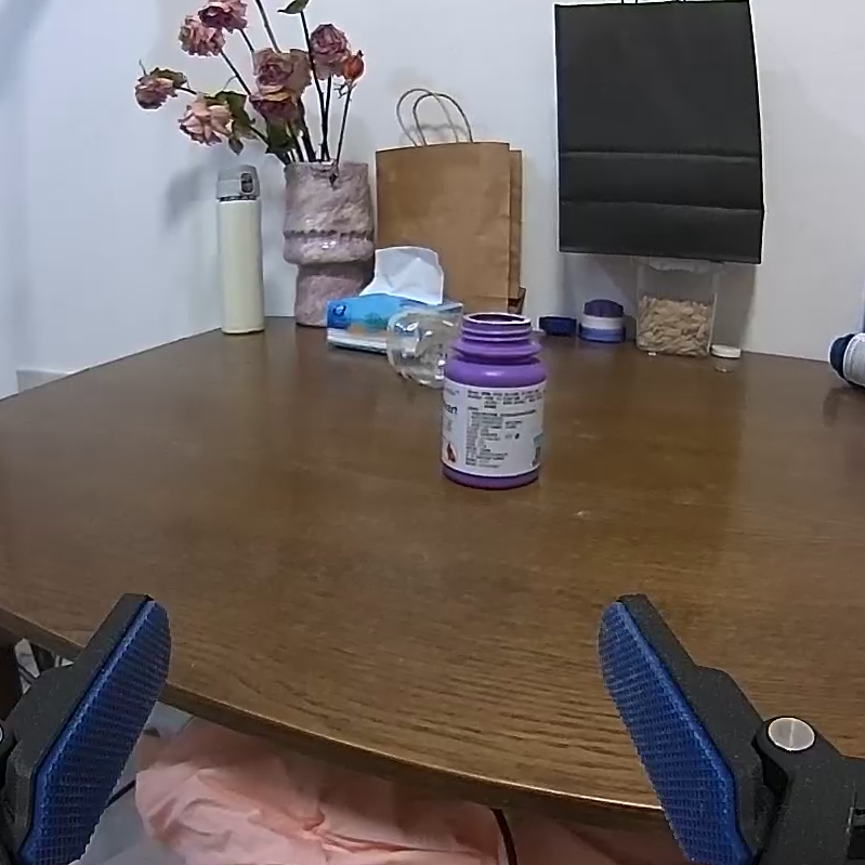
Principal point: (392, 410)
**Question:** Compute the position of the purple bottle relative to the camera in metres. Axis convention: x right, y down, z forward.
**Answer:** 0.063, -0.026, 0.382

